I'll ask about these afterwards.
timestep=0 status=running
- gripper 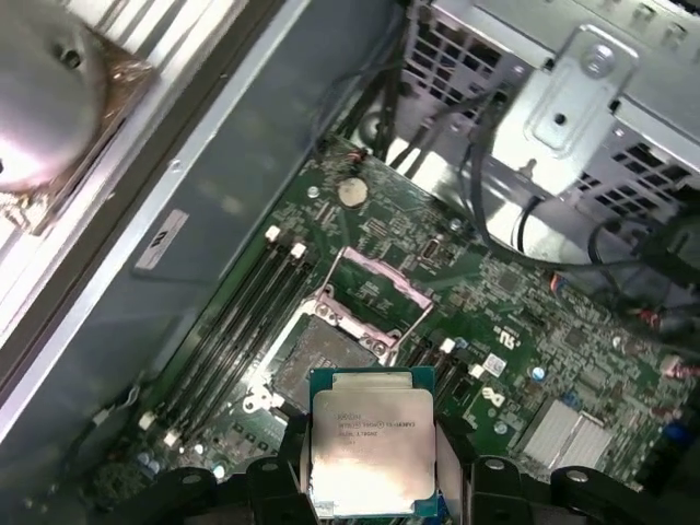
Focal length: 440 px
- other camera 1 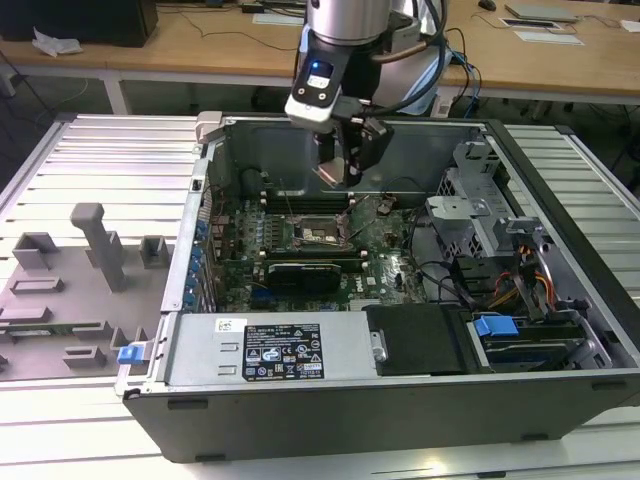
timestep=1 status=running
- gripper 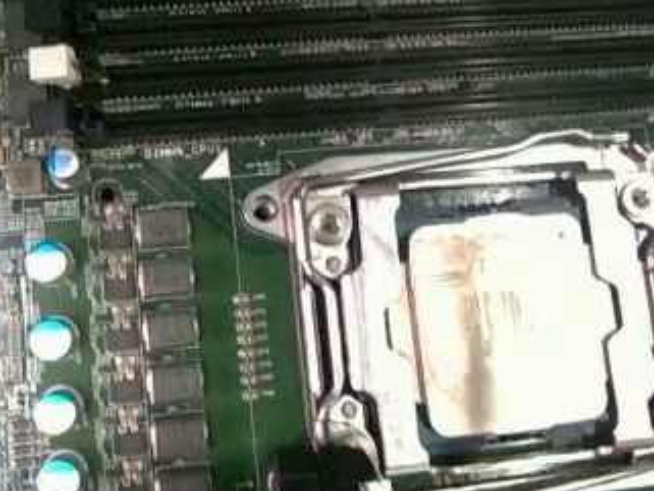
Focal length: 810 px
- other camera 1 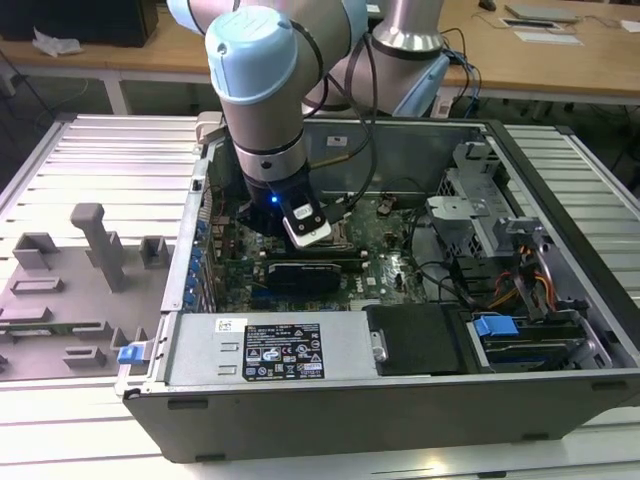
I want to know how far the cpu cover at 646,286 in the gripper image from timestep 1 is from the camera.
approximately 18.0 cm
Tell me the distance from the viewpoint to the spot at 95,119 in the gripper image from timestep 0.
approximately 31.8 cm
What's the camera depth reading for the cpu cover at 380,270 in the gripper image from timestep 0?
approximately 29.6 cm
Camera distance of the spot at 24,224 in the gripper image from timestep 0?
approximately 32.1 cm
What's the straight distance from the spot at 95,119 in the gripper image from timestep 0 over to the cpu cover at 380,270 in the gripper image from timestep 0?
approximately 23.7 cm
